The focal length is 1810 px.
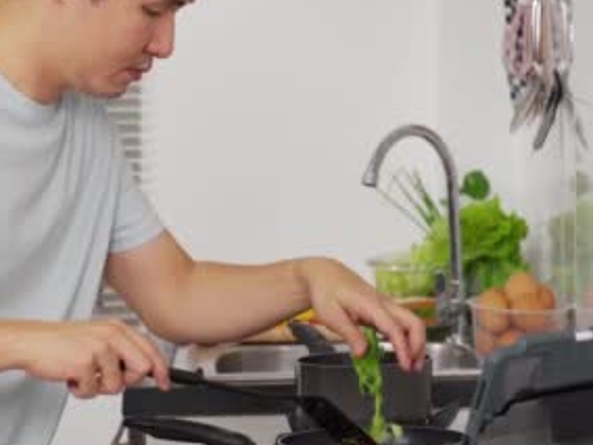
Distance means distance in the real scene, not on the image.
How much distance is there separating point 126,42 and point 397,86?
6.53 ft

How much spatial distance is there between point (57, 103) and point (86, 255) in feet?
0.61

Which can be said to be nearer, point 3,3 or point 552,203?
point 3,3

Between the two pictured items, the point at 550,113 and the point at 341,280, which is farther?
the point at 550,113

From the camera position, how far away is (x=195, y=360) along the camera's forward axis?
9.34 ft

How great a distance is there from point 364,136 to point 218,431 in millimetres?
1711

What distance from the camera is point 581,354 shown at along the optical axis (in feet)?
5.73

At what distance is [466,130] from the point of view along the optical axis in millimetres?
3464

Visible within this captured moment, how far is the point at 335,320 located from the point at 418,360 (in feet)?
0.34

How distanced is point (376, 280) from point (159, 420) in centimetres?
119

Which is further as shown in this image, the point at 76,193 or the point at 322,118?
the point at 322,118

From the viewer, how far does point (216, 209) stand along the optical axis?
147 inches

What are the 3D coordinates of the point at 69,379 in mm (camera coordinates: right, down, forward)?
(-203, 141, 1618)

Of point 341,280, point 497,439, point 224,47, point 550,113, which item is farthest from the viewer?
point 224,47

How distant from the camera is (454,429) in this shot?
2324mm

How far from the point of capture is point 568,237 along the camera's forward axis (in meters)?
2.69

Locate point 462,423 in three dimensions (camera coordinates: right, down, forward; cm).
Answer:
(22, 26, 240)

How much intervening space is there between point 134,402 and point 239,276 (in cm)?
46

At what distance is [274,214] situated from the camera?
147 inches

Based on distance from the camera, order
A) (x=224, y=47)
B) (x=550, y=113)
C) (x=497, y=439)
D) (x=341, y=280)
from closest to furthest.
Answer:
(x=497, y=439), (x=341, y=280), (x=550, y=113), (x=224, y=47)

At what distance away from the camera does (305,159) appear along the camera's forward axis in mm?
3748

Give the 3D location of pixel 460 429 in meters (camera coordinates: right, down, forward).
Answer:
(0.21, 0.26, 2.33)

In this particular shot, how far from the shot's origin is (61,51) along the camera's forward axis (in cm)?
179
